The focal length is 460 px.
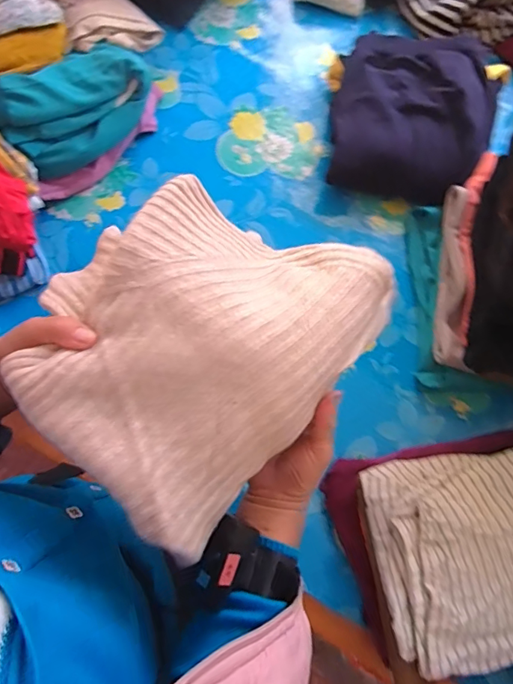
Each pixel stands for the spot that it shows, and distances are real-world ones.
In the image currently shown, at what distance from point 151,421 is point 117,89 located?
26.34 inches

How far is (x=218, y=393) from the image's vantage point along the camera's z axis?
0.33 meters

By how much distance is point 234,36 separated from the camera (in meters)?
0.92

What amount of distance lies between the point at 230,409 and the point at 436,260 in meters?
0.60

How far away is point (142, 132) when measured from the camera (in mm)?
834

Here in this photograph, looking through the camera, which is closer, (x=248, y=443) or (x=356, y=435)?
(x=248, y=443)

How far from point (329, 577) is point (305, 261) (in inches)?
18.54

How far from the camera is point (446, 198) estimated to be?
77.5 cm

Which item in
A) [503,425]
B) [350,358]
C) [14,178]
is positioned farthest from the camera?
[503,425]

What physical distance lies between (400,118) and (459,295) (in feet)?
1.05

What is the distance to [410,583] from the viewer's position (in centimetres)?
54.4

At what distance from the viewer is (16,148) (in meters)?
0.73

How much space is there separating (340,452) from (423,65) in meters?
0.68

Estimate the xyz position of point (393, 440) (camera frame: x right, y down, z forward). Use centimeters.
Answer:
(21.5, 15.5, 73.1)

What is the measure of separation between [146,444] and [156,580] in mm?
196

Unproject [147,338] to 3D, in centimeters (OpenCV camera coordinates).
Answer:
(-7.8, -0.2, 32.8)

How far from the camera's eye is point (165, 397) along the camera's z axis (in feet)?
1.07

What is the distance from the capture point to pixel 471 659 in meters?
0.54

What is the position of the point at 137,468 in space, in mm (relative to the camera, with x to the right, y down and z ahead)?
(-79, 84, 310)

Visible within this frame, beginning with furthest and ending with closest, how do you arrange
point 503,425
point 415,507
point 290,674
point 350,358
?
point 503,425 > point 415,507 > point 350,358 > point 290,674

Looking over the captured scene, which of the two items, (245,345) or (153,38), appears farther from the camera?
(153,38)

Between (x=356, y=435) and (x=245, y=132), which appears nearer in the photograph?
(x=356, y=435)

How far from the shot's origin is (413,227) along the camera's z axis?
81.8 cm
